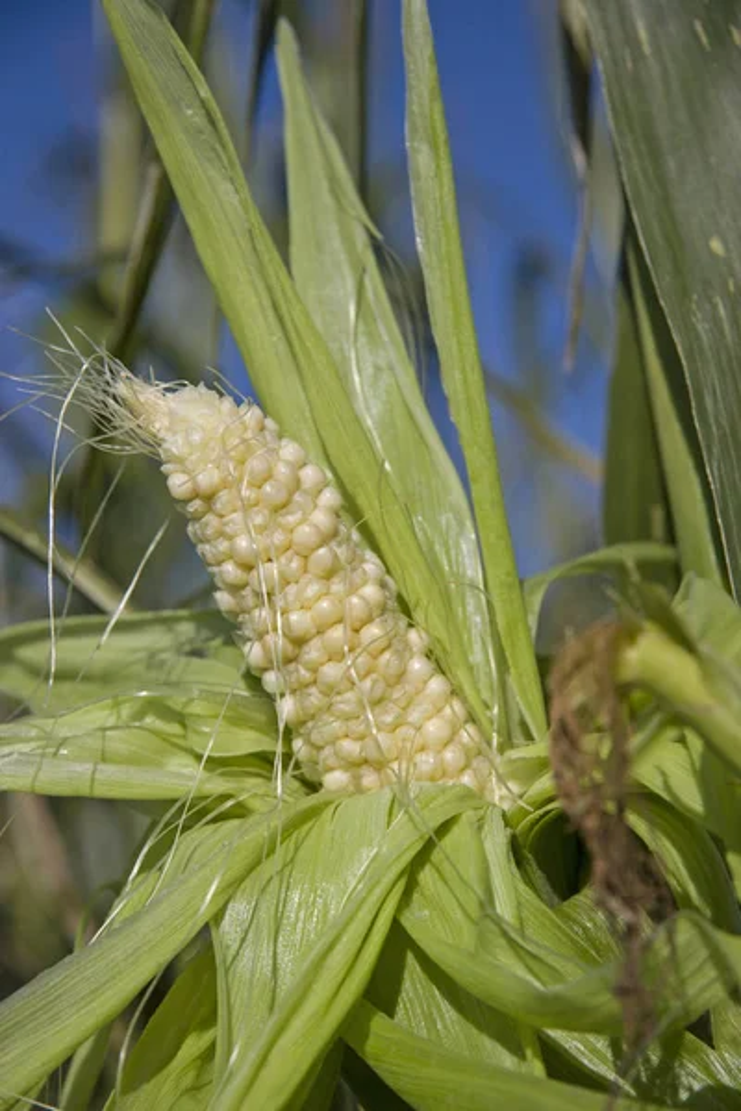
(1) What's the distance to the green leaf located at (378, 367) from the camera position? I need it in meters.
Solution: around 0.427 meters
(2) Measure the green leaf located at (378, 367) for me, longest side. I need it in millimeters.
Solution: around 180 millimeters
